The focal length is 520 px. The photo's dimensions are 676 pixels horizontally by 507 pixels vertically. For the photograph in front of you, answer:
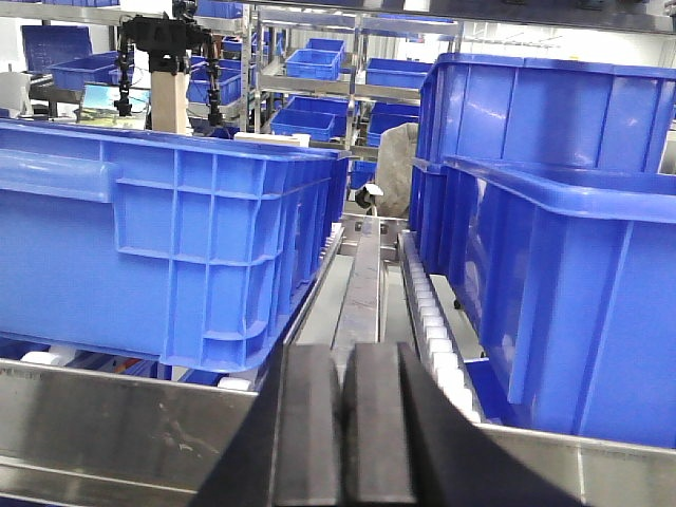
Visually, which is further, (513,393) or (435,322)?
(435,322)

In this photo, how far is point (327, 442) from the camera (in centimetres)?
7.9

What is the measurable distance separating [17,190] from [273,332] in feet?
0.72

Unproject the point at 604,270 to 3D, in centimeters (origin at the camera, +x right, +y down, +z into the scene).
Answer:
(16.4, 2.2, 31.9)

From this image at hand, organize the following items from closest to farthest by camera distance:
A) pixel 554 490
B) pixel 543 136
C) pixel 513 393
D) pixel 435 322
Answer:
pixel 554 490, pixel 513 393, pixel 435 322, pixel 543 136

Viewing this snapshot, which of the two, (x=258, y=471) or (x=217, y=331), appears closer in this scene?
(x=258, y=471)

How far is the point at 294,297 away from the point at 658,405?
0.35m

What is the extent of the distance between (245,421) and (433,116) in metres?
0.81

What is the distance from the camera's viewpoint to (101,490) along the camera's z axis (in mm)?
338

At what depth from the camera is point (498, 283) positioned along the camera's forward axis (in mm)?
452

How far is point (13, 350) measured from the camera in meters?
0.42

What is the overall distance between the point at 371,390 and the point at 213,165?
0.29 metres

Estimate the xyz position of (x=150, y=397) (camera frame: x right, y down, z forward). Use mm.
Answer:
(-116, 102, 326)

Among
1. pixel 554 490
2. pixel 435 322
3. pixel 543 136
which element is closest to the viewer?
pixel 554 490

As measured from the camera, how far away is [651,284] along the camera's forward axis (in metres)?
0.32

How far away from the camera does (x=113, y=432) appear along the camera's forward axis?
0.33m

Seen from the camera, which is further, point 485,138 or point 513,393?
point 485,138

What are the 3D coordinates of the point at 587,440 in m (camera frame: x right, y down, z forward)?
(0.152, 0.125, 0.318)

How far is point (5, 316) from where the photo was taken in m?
0.40

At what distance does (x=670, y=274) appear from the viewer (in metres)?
0.31

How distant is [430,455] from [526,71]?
76.1 cm

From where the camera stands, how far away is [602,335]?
0.33 m

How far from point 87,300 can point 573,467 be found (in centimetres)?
35.1
